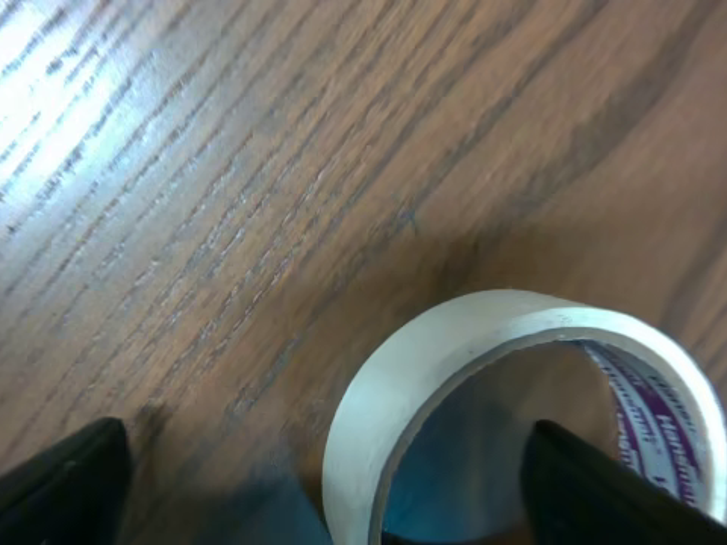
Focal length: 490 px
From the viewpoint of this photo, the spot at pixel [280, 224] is 0.107 meters away.
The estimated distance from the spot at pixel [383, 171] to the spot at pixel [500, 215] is 0.031 meters.
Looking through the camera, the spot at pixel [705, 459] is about 0.117 meters away.
